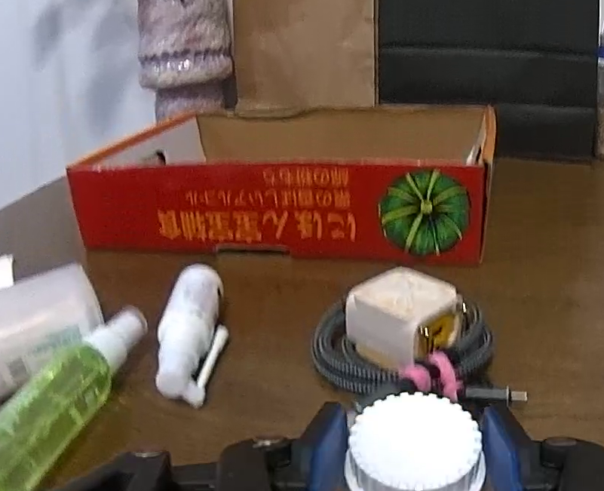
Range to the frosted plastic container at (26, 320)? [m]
About 0.268 meters.
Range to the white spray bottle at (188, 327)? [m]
About 0.273 meters.
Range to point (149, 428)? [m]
About 0.241 meters.
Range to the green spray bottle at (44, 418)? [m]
About 0.217 meters.
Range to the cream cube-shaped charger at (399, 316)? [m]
About 0.245 meters.
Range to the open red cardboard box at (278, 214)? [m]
About 0.384 meters.
